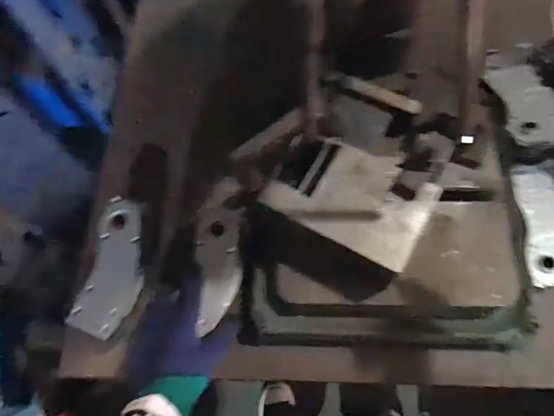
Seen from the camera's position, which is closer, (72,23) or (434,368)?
(434,368)

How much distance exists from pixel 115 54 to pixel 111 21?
0.069m

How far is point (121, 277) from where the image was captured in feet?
1.913

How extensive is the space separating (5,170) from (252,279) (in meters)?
0.627

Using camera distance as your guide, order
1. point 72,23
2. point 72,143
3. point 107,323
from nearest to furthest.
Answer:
point 107,323, point 72,23, point 72,143

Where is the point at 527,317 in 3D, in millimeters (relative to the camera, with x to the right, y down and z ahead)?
(324, 142, 548)

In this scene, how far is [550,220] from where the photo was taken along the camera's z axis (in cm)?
60.1

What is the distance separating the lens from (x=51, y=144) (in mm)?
968

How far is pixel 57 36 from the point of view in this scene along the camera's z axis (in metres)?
0.807

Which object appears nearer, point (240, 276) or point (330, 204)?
point (330, 204)

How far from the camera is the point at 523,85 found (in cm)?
63.5

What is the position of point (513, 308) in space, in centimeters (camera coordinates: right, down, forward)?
(30.8, 13.1, 55.1)

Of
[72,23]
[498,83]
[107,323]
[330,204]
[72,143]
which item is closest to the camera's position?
[330,204]

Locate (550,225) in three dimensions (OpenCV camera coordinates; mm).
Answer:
(388, 25, 598)

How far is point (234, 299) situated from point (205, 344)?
0.068 m

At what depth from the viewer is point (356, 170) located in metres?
0.509

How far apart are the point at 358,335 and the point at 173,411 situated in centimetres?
27.1

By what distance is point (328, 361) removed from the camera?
23.63 inches

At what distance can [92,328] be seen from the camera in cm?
56.7

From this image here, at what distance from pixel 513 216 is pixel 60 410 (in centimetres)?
73.9

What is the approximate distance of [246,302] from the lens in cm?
58.5

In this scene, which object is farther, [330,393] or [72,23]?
[72,23]

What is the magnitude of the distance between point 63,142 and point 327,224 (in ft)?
2.418
